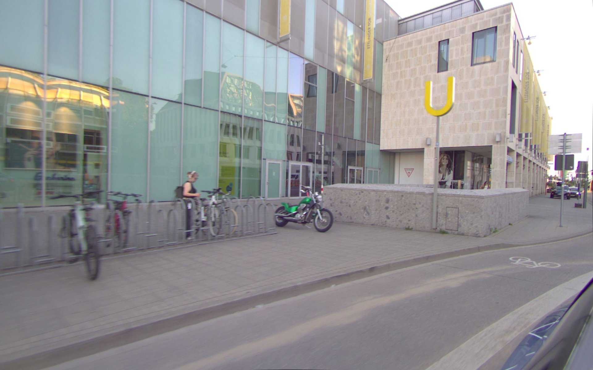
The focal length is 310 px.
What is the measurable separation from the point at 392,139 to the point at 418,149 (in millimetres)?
2986

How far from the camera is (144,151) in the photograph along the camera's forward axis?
13026mm

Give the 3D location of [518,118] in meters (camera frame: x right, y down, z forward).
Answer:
(18.43, -4.96, 25.04)

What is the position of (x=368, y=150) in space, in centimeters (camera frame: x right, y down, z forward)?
(674, -260, 2703)

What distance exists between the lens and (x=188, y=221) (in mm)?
7438

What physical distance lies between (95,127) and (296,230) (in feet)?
29.7

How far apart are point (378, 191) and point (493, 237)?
3387 millimetres

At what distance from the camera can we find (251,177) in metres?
26.1

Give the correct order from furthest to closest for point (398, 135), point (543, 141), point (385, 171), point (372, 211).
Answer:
point (543, 141), point (385, 171), point (398, 135), point (372, 211)

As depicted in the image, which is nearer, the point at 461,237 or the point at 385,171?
the point at 461,237

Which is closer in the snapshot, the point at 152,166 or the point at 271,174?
the point at 152,166

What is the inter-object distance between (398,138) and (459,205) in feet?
65.9

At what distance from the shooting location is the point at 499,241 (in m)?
7.31

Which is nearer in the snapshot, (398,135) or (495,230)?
(495,230)

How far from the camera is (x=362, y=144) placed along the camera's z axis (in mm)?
29980

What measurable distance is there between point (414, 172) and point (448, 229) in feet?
74.2

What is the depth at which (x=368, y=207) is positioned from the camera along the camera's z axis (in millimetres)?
10304

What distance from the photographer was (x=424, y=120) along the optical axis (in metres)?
26.0

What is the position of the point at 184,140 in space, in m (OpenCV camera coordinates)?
(-5.07, -1.87, 14.37)

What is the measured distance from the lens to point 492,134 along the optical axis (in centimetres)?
2261

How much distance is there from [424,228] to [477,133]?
18115 mm

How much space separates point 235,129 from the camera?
50.5 metres

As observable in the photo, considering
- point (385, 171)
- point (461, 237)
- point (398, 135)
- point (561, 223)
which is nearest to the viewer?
point (461, 237)
